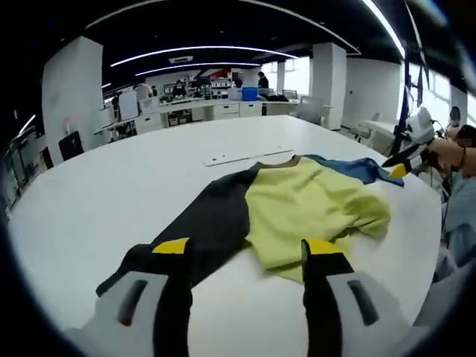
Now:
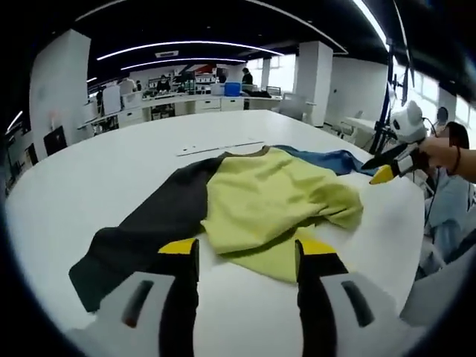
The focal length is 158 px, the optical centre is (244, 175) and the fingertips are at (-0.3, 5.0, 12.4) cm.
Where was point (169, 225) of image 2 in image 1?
[212, 241]
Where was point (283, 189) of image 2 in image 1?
[319, 200]
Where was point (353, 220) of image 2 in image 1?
[381, 229]
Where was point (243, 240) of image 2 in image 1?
[289, 254]
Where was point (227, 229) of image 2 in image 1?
[272, 243]
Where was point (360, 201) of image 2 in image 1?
[389, 212]
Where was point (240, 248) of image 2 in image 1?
[287, 262]
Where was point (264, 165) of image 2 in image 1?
[298, 176]
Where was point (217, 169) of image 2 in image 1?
[253, 181]
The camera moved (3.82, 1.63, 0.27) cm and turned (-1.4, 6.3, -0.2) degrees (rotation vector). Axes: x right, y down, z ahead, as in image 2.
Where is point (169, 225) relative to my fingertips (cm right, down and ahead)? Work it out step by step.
Match in image 1: (212, 241)
Lens distortion: too large to triangulate
Depth ≈ 19.8 cm
Right of the camera ≈ -10.6 cm
Down from the camera ≈ 7.1 cm
Offset = (right, down, depth) − fingertips = (-10.6, 7.1, 19.8) − (-0.3, 5.0, 12.4) = (-10.3, 2.1, 7.4) cm
Would the fingertips close on that exact spot? no
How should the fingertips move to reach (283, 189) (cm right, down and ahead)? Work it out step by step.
Match in image 1: (319, 200)
Lens distortion: too large to triangulate
Depth ≈ 29.0 cm
Right of the camera ≈ 7.4 cm
Down from the camera ≈ 2.6 cm
Offset = (right, down, depth) − fingertips = (7.4, 2.6, 29.0) − (-0.3, 5.0, 12.4) = (7.7, -2.4, 16.6) cm
Would the fingertips close on that exact spot? no
